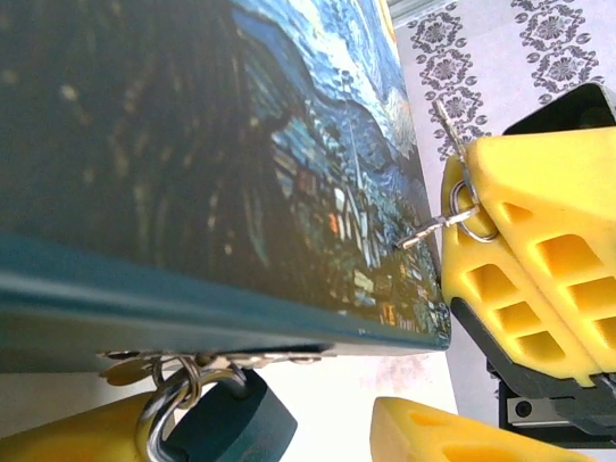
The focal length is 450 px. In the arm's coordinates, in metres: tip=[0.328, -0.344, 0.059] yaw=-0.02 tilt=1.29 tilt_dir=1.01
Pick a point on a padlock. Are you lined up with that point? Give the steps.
Padlock: pixel (230, 445)
Spot straight below the gripper: (273, 416)
Gap right in the picture: about -0.014 m
Gap up in the picture: about -0.006 m
Picture right, in the arm's axes = (cos(yaw), sin(yaw)) = (cos(-0.02), sin(-0.02)) = (1.000, -0.020)
Picture up, in the arm's axes = (-sin(yaw), cos(yaw)) = (0.020, 1.000)
Move = gap right * picture right + gap up * picture up = -0.014 * (1.000, -0.020) + (-0.006) * (0.020, 1.000) = (-0.014, -0.006) m
Target = tip + move = (0.328, -0.344) + (-0.014, -0.006) = (0.314, -0.350) m
Length of the move = sqrt((-0.014)^2 + (-0.006)^2) = 0.015 m
Lined up (within 0.02 m)? 0.015 < 0.02, so yes
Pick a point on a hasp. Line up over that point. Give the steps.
Hasp: pixel (199, 366)
Spot straight below the gripper: (273, 416)
Gap right in the picture: about -0.020 m
Gap up in the picture: about 0.007 m
Picture right, in the arm's axes = (cos(yaw), sin(yaw)) = (cos(-0.02), sin(-0.02)) = (1.000, -0.020)
Picture up, in the arm's axes = (-sin(yaw), cos(yaw)) = (0.020, 1.000)
Move = gap right * picture right + gap up * picture up = -0.020 * (1.000, -0.020) + 0.007 * (0.020, 1.000) = (-0.020, 0.007) m
Target = tip + move = (0.328, -0.344) + (-0.020, 0.007) = (0.308, -0.337) m
Length of the move = sqrt((-0.020)^2 + 0.007^2) = 0.021 m
Already lined up (within 0.02 m)? 0.021 >= 0.02, so no
